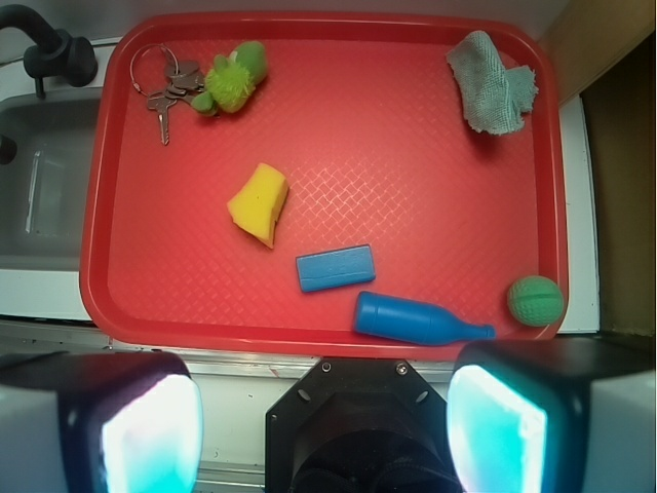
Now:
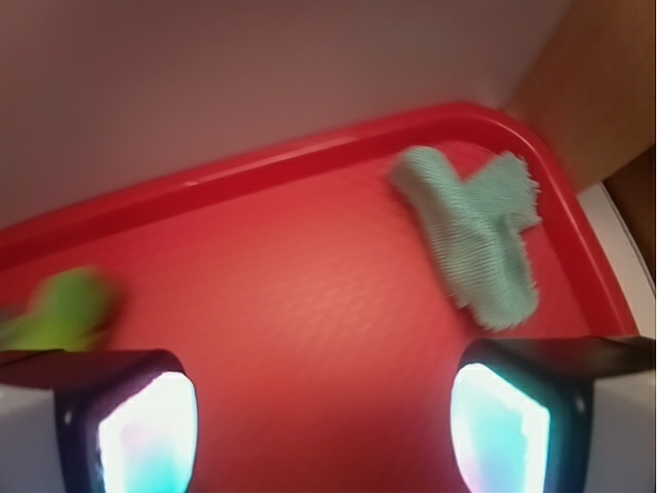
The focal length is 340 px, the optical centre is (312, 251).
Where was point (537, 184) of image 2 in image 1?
[537, 89]
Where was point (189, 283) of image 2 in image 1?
[306, 81]
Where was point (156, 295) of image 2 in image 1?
[284, 82]
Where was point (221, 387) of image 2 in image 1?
[310, 142]
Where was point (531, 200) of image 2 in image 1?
[530, 97]
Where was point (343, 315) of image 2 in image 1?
[392, 126]
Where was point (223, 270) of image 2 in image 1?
[328, 79]
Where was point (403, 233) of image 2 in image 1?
[444, 93]
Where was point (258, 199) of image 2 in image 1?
[361, 45]
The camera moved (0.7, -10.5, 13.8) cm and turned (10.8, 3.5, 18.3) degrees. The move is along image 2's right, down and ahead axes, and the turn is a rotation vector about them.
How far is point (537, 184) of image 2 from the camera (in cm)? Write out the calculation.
In image 1: (537, 89)
Lens distortion: too large to triangulate
Estimated depth ≈ 19.6 cm
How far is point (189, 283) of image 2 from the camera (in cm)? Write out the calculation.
In image 1: (306, 81)
Lens distortion: small
Corrected for the turn = (306, 81) rotated by (-10.8, -3.5, -18.3) degrees = (246, 166)
Shift in y = 166 - 283 = -117 px
Pixels from centre = 166 - 251 = -85 px
Depth = (focal length × move down - pixels from centre × move ahead) / shift = (340 × (-10.5) - (-85) × 13.8) / (-117) = (-3570 - (-1173)) / (-117) = -2397 / (-117) = 20.5 cm
